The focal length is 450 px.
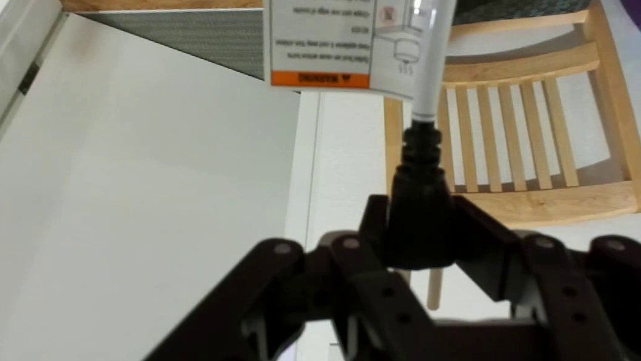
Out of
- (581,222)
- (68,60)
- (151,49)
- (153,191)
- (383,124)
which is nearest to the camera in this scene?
(581,222)

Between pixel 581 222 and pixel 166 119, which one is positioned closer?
pixel 581 222

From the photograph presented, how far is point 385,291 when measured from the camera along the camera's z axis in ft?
0.323

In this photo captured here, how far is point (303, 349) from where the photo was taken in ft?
2.513

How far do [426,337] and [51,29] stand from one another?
185.5 cm

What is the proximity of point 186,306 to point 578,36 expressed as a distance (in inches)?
47.56

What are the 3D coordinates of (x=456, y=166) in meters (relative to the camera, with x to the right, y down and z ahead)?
(0.276, -0.028, 0.899)

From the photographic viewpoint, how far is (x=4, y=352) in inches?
44.81

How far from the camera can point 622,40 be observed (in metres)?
1.076

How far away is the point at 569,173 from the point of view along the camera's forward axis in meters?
0.838

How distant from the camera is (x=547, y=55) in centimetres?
93.1

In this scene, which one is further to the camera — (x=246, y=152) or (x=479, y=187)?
(x=246, y=152)

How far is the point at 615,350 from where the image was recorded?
77 mm

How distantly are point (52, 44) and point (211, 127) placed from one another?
593 mm

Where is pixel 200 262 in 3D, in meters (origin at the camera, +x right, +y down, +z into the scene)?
(-0.358, 0.247, 1.362)

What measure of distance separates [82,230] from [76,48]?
685 millimetres

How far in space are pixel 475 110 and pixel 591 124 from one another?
0.234m

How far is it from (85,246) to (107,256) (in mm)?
66

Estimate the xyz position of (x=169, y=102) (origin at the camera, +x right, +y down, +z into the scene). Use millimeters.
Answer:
(-532, -275, 1604)

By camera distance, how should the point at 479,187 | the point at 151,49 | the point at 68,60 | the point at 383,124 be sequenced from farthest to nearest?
the point at 151,49 → the point at 68,60 → the point at 383,124 → the point at 479,187

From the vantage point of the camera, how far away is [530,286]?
11.3 cm

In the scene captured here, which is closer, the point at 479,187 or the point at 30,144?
the point at 479,187

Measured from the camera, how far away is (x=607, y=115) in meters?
0.867
